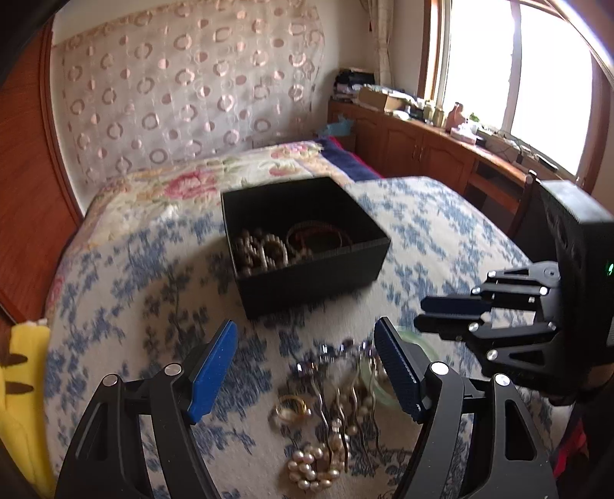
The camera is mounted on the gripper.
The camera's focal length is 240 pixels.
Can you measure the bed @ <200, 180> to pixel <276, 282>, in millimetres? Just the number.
1052
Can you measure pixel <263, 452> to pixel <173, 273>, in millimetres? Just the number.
194
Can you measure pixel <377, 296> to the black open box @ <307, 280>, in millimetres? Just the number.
79
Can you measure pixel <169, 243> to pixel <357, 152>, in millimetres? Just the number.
1892
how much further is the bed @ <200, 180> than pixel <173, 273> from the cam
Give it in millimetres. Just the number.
782
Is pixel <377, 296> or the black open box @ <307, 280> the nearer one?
black open box @ <307, 280>
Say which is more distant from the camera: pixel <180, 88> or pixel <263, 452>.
pixel <180, 88>
